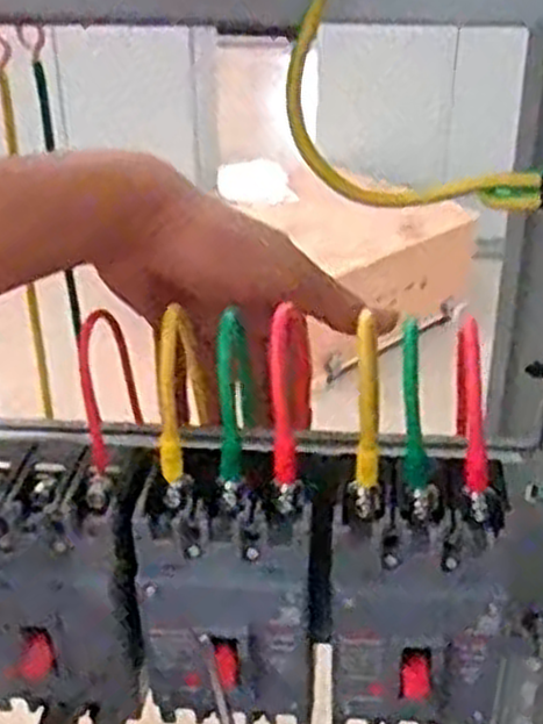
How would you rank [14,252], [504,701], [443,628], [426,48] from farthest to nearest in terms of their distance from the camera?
[504,701]
[426,48]
[443,628]
[14,252]

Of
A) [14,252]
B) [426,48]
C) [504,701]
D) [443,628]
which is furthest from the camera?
[504,701]

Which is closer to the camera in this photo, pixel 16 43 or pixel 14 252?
pixel 14 252

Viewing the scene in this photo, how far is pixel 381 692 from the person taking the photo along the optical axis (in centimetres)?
40.5

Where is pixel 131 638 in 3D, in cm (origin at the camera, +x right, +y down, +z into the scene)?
(-6.3, 12.5, 41.3)

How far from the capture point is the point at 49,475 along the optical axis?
419mm

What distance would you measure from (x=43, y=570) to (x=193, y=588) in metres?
0.067

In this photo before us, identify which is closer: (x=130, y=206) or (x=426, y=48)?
(x=130, y=206)

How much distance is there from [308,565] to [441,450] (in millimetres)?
83

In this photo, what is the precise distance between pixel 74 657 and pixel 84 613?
2.3 cm

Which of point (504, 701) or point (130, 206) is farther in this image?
point (504, 701)

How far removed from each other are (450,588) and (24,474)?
19.5cm

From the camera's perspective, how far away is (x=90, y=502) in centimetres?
40.7

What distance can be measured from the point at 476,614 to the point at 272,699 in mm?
106

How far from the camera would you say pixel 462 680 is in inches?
15.74

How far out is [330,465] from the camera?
0.405 m

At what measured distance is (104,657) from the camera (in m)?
0.414

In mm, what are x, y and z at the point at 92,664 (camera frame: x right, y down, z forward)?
(-81, 137, 415)

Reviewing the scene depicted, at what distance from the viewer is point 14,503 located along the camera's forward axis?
1.323 ft

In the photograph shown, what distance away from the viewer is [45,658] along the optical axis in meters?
0.409

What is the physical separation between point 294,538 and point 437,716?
0.112 metres

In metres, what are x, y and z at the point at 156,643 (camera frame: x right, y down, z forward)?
(-0.051, 0.126, 0.409)

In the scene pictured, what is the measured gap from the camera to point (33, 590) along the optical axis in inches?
15.87
